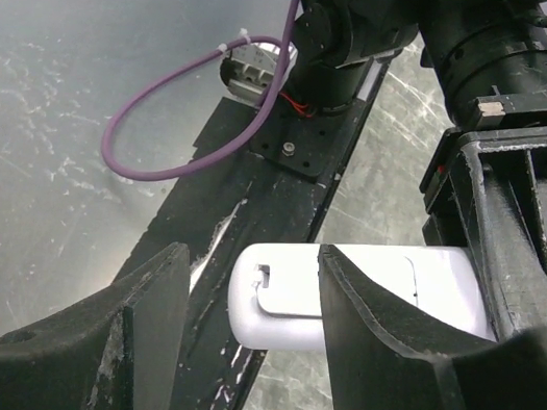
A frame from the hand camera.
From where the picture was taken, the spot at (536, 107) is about 7.2 inches away.
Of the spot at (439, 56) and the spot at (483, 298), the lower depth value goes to the spot at (483, 298).
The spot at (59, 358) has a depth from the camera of 2.4 inches.
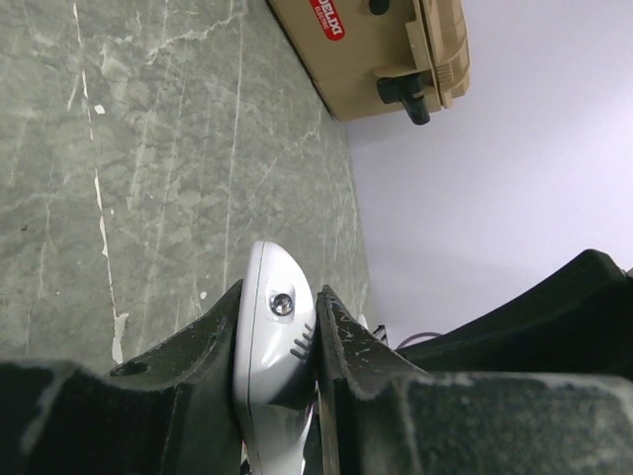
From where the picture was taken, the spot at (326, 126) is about 26.9 inches away.
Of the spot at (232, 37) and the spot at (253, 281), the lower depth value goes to the spot at (253, 281).
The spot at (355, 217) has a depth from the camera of 30.2 inches.
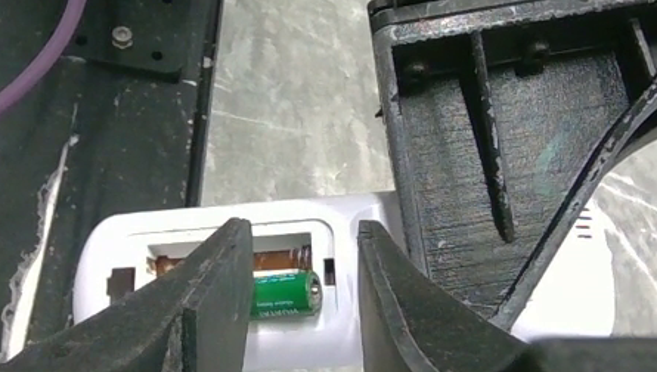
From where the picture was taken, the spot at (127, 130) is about 13.3 inches away.
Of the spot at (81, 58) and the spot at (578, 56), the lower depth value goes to the spot at (578, 56).
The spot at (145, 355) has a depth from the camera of 2.9 inches.
